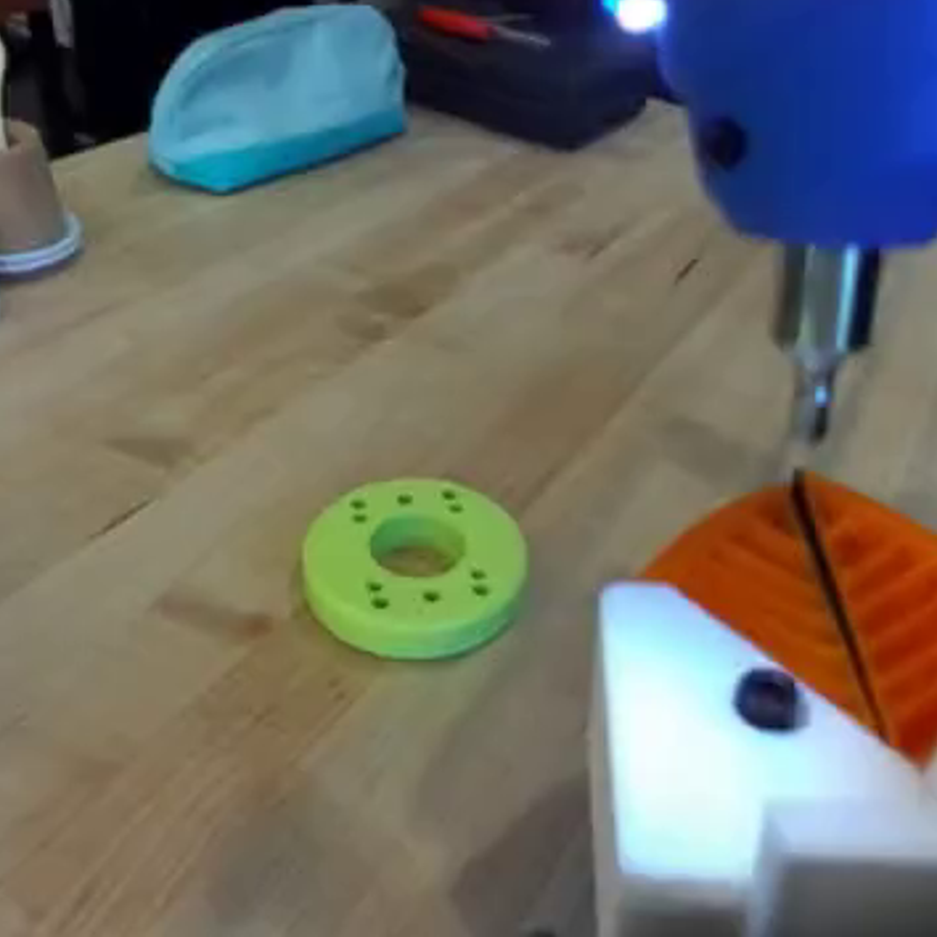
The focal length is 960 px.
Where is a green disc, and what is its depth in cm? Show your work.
Pixel: (411, 543)
Endpoints: (303, 569), (525, 569)
Size in the image = 525 − 303 = 222 px
True size ≈ 8.6 cm
Distance = focal length × true size / size in the image = 960 × 8.6 / 222 = 37.2 cm
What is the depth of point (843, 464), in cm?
50.1
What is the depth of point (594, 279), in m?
0.633
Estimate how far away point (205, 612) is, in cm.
36.9
